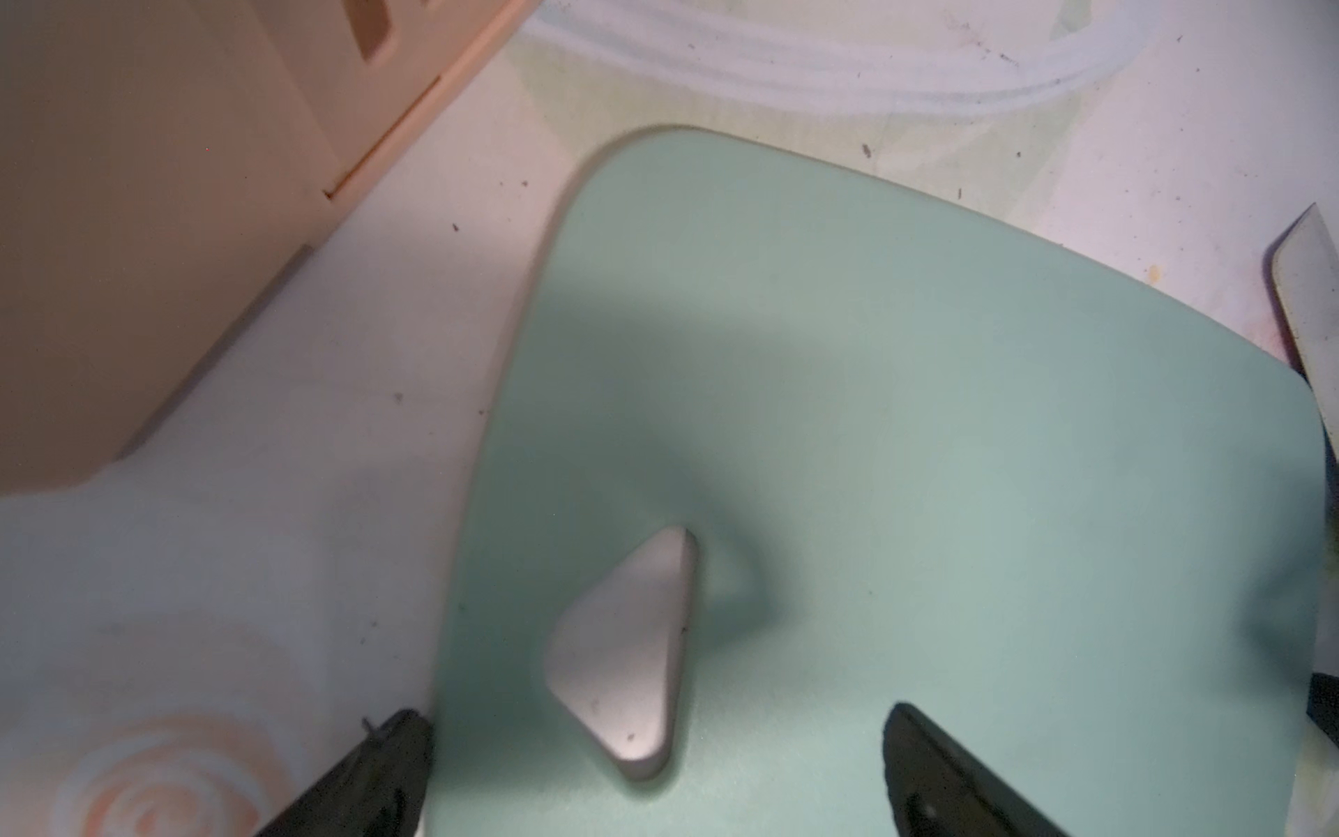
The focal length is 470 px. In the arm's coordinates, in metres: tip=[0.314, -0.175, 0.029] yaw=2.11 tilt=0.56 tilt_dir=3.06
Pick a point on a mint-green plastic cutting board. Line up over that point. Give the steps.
Mint-green plastic cutting board: pixel (992, 480)
Going straight down, the gripper lands at: (635, 659)
Gap right in the image ≈ 0.109 m
Gap up in the image ≈ 0.035 m
Image right, in the arm's axes = (cos(yaw), sin(yaw)) = (cos(2.11), sin(2.11)) = (-0.513, 0.858)
Image up, in the arm's axes = (-sin(yaw), cos(yaw)) = (-0.858, -0.513)
Move = gap right × image right + gap up × image up = 0.109 × (-0.513, 0.858) + 0.035 × (-0.858, -0.513) = (-0.086, 0.076) m
Goal = tip + move = (0.314, -0.175) + (-0.086, 0.076) = (0.228, -0.099) m
Distance to move = √((-0.086)² + 0.076²) = 0.115 m
Lined up before the move (within 0.02 m)? 0.115 ≥ 0.02, so no
